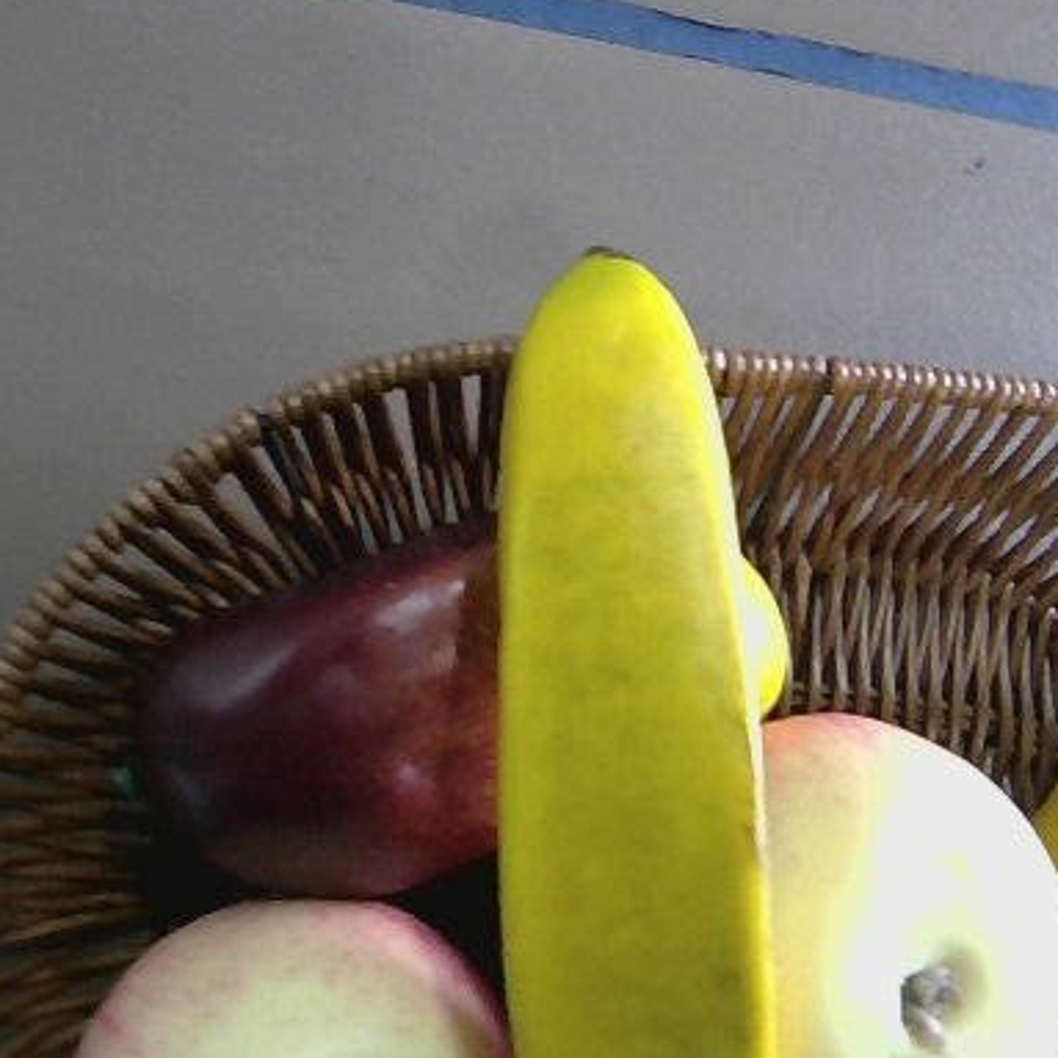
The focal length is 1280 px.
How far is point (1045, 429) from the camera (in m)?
0.254
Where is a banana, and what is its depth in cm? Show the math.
Position in the image: (631, 761)
Edges: (500, 722), (757, 710)
Size in pixels = sqrt((757 - 500)**2 + (722 - 710)**2) = 257 px
Physical size ~ 3.7 cm
Distance from the camera = focal length * physical size / size in pixels = 1280 * 3.7 / 257 = 18.4 cm
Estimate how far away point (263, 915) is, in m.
0.212
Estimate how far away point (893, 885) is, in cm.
20.3
